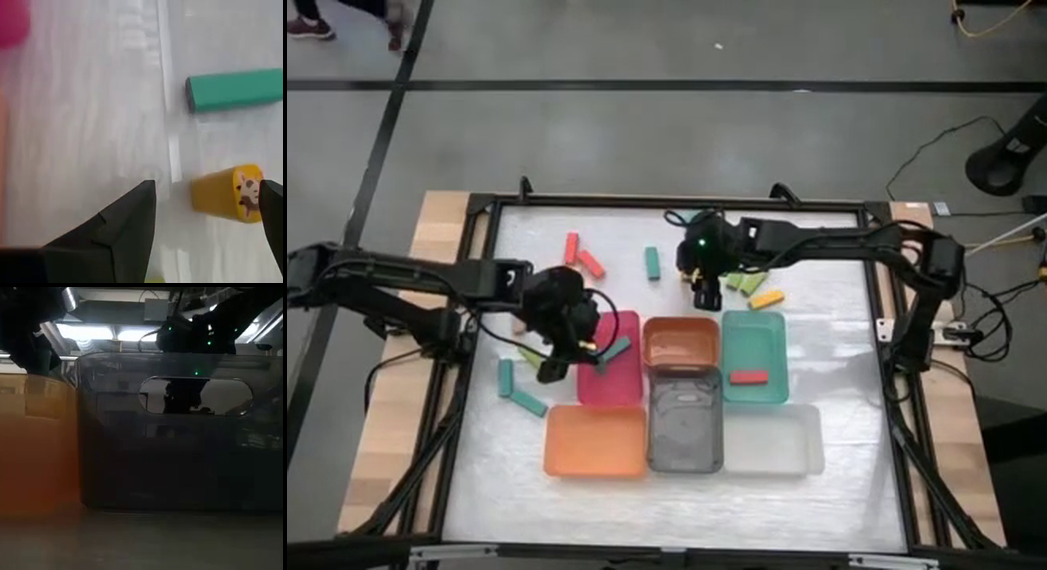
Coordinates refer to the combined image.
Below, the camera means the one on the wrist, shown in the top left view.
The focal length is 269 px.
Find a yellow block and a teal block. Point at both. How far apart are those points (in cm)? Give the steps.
Yellow block: at (228, 192), depth ≈ 12.9 cm
Teal block: at (238, 88), depth ≈ 19.6 cm
Offset in the image plane ≈ 6.8 cm
Depth offset = 19.6 − 12.9 = 6.7 cm
Straight-line distance = √(offset in the image plane² + depth offset²) = √(6.8² + 6.7²) = 9.5 cm
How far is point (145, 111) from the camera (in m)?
0.20
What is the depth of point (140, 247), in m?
0.08
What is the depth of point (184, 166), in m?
0.20
